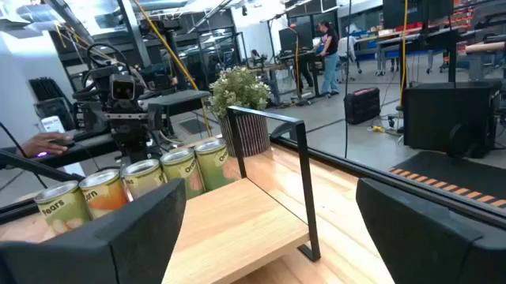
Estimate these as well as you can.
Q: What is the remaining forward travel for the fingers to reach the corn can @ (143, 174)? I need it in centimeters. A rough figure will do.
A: About 29 centimeters, forward only.
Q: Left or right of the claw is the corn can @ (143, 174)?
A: I'd say left.
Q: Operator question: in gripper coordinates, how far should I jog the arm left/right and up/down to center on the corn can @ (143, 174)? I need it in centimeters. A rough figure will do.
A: In gripper coordinates, pointing the fingers straight at the corn can @ (143, 174) calls for a shift of 19 centimeters to the left and 15 centimeters down.
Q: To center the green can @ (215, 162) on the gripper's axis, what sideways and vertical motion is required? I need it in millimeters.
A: You'd move 80 millimeters to the left and 156 millimeters down.
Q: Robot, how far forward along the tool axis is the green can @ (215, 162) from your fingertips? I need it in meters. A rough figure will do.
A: Around 0.36 meters to go.
